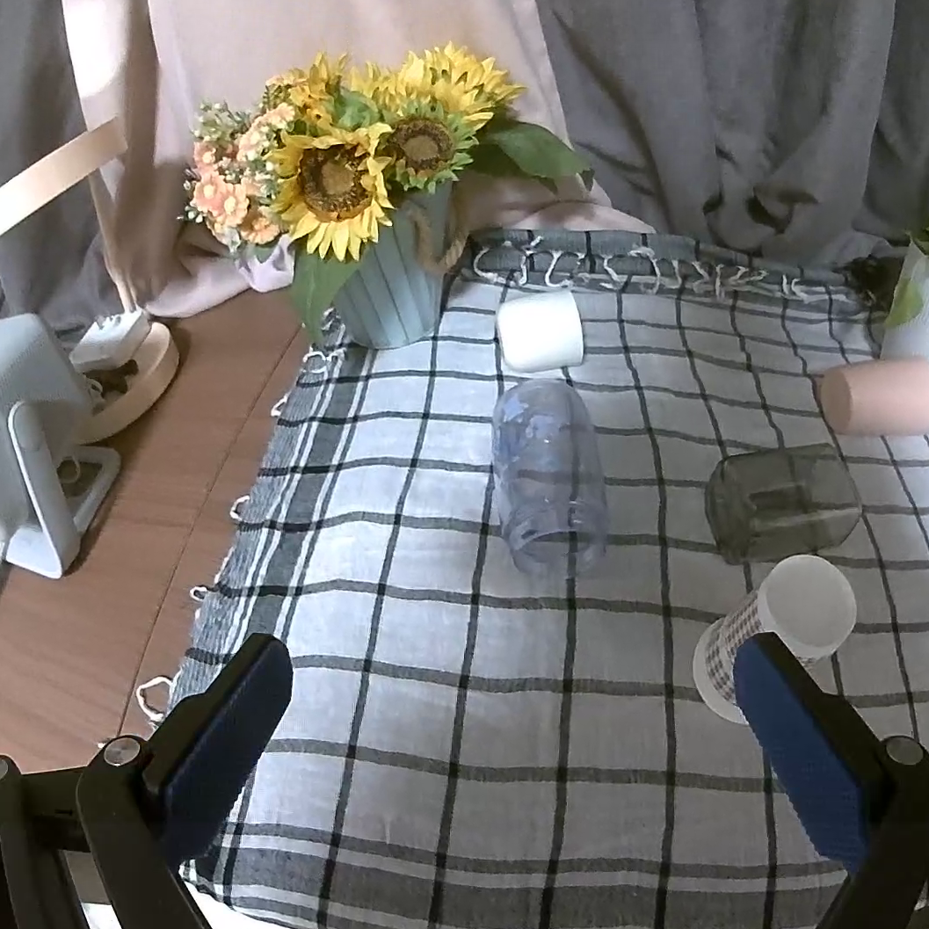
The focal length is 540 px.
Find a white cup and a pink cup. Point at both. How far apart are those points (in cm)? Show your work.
White cup: at (540, 331), depth ≈ 43.2 cm
Pink cup: at (881, 396), depth ≈ 38.0 cm
Offset in the image plane ≈ 29.5 cm
Depth offset = 43.2 - 38.0 = 5.2 cm
Total distance = √(offset in the image plane² + depth offset²) = √(29.5² + 5.2²) = 30.0 cm
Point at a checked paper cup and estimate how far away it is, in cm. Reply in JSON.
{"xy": [808, 604], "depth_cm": 22.7}
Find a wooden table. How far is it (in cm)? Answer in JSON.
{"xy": [105, 591], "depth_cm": 33.8}
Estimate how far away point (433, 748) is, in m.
0.28
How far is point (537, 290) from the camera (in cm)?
55.7
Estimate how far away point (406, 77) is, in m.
0.33
